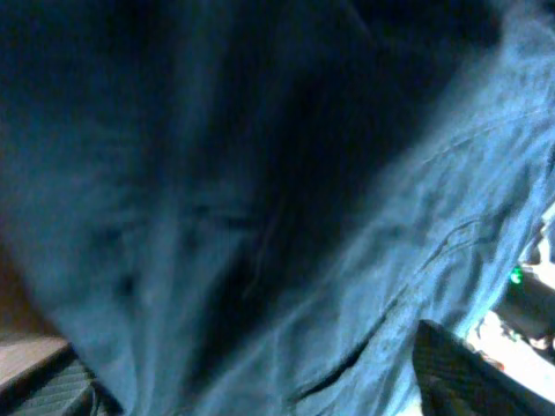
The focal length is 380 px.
Prompt: how much to move the arm left or right and up or down so it lines up with the black garment at <272, 168>
A) 0.2 cm right, 3.7 cm down
B) 0.2 cm right, 3.7 cm up
Response: B

Prompt: Would the black garment at <272, 168> remain out ahead of the end effector after it moves 6 cm forward?
A) No
B) Yes
Response: A

